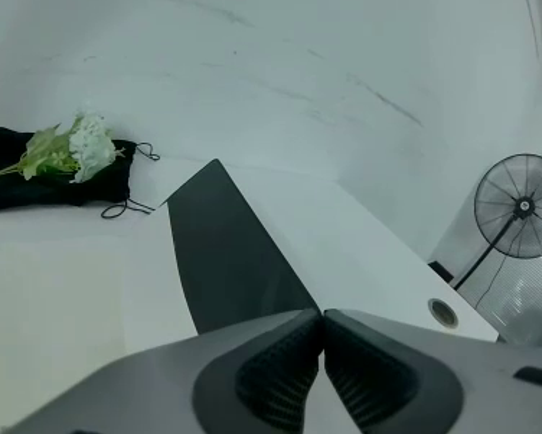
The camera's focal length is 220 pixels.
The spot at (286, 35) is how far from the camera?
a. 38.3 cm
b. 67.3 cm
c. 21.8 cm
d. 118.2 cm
a.
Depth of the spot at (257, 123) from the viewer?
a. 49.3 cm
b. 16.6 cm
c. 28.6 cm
a.
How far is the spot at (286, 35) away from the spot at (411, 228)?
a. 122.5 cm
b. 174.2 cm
a.
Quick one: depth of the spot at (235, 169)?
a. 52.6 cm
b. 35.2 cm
a.
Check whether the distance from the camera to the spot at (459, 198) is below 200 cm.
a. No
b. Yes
b.
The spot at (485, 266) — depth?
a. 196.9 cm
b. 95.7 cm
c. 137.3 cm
c.
